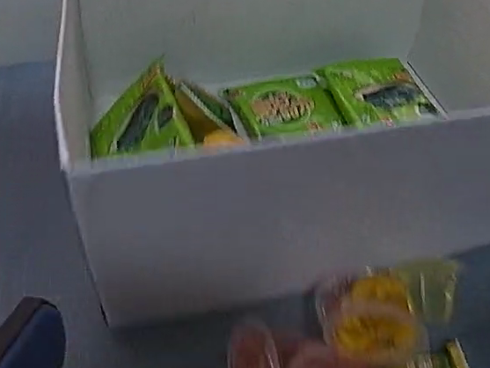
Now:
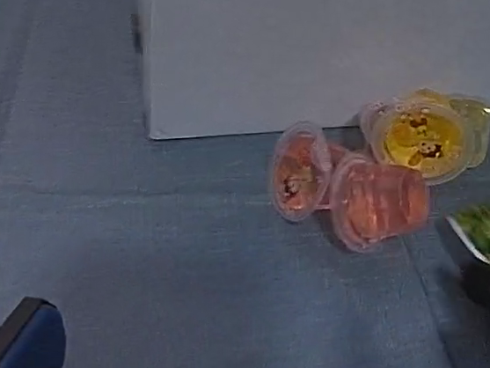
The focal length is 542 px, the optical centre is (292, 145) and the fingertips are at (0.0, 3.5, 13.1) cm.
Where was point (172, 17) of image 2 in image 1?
[105, 236]
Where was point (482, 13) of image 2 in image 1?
[441, 176]
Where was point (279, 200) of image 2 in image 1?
out of view
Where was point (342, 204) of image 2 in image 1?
out of view
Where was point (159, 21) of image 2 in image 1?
[92, 242]
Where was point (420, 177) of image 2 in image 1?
[374, 365]
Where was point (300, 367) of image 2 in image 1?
out of view
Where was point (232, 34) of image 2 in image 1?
[171, 244]
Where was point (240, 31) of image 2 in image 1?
[178, 240]
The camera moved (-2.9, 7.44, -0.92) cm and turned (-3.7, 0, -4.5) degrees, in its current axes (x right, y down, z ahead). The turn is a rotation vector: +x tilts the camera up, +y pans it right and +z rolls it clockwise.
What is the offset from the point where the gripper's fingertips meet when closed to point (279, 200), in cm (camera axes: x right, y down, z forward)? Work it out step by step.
Same point in image 1: out of view, so can't triangulate
Estimated depth ~ 26.1 cm
Right of the camera = (x - centre x) * depth / focal length = (279 - 292) * 26.1 / 542 = -0.6 cm
Down from the camera = (y - centre y) * depth / focal length = (200 - 145) * 26.1 / 542 = 2.6 cm
Offset = (right, down, depth) - fingertips = (-0.6, 2.6, 26.1) - (0.0, 3.5, 13.1) = (-0.6, -0.9, 13.0) cm
Between the fingers? no
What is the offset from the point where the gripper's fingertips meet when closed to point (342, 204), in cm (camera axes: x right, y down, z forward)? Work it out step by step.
Same point in image 1: out of view, so can't triangulate
Estimated depth ~ 24.1 cm
Right of the camera = (x - centre x) * depth / focal length = (342 - 292) * 24.1 / 542 = 2.2 cm
Down from the camera = (y - centre y) * depth / focal length = (204 - 145) * 24.1 / 542 = 2.6 cm
Offset = (right, down, depth) - fingertips = (2.2, 2.6, 24.1) - (0.0, 3.5, 13.1) = (2.2, -0.9, 11.0) cm
Between the fingers? no
